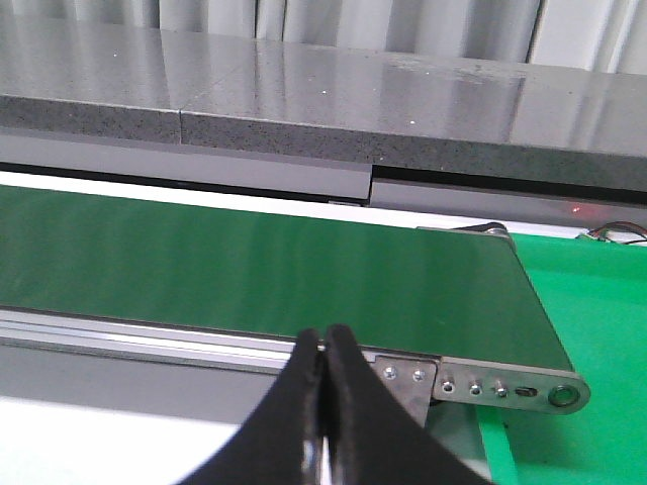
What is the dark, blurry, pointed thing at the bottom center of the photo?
It appears to be part of the gripper, seen out of focus close to the camera.

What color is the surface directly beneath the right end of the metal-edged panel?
The right end of the panel sits above a bright green surface.

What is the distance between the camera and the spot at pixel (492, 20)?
106.9 centimetres.

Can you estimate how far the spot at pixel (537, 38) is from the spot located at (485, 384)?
99.9 centimetres.

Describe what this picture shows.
A flat dark green panel with a silver metal front edge lies in front of a long speckled gray slab, with a bright green surface at the right and a blurry dark gripper tip at the bottom.

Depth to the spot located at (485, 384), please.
27.0 centimetres.

